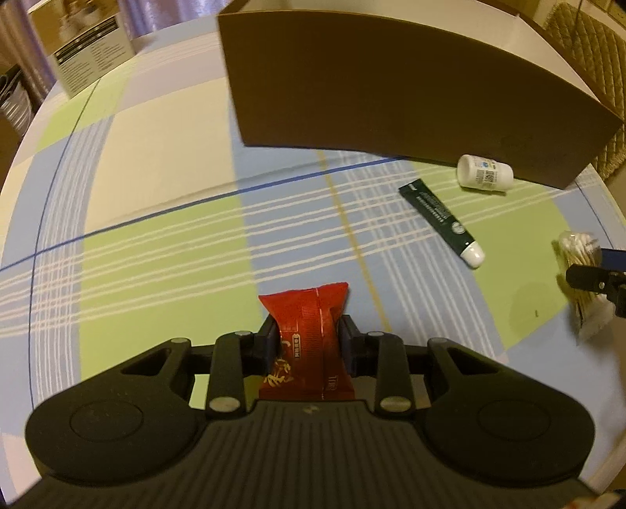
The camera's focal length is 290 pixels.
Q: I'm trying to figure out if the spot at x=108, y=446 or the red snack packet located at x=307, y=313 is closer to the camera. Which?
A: The spot at x=108, y=446.
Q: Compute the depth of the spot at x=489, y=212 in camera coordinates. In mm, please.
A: Approximately 210 millimeters.
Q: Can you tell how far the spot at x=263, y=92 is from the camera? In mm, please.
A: Approximately 179 millimeters.
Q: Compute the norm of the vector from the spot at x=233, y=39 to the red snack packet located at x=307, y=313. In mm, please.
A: Approximately 166 millimeters.
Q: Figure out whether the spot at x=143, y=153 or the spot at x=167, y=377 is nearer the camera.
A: The spot at x=167, y=377.
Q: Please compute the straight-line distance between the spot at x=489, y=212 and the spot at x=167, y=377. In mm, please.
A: Approximately 245 millimeters.
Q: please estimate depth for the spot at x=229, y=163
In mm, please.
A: Approximately 226 millimeters.
